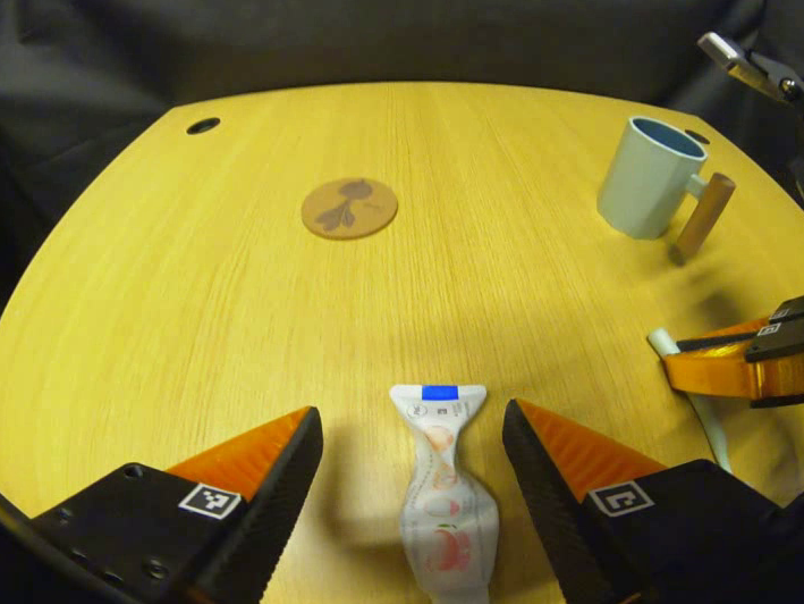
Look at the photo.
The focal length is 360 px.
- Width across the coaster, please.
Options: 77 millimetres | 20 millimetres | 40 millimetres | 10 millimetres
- 77 millimetres
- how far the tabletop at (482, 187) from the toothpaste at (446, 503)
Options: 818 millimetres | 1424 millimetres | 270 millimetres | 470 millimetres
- 270 millimetres
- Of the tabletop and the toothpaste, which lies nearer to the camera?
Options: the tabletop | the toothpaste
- the toothpaste
